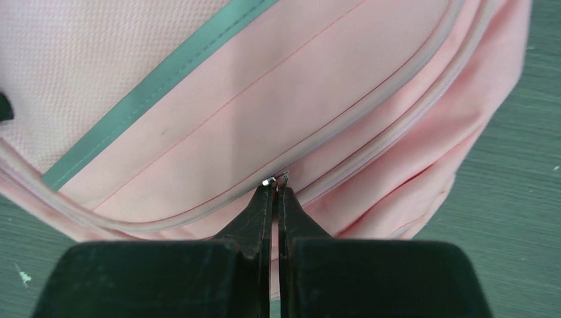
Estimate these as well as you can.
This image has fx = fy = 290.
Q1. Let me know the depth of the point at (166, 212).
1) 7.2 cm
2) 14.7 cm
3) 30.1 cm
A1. 2

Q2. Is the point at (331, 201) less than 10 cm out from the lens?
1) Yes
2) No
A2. 2

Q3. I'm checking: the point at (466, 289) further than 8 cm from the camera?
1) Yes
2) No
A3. 2

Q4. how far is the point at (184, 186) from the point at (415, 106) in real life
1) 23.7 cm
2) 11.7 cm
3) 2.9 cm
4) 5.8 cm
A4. 2

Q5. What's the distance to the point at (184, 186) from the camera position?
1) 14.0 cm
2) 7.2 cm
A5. 1

